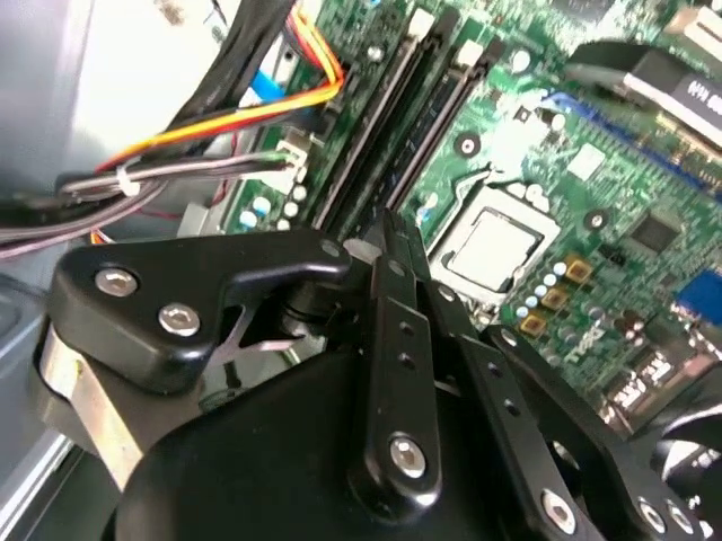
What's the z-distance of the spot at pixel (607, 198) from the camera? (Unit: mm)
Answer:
About 209 millimetres
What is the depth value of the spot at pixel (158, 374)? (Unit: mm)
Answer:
About 70 millimetres
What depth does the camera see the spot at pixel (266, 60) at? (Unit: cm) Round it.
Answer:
About 19 centimetres
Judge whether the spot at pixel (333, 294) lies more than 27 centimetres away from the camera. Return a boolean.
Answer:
False
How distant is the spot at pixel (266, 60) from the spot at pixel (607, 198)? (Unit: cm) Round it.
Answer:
About 17 centimetres
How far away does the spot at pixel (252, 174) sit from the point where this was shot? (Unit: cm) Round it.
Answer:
About 16 centimetres
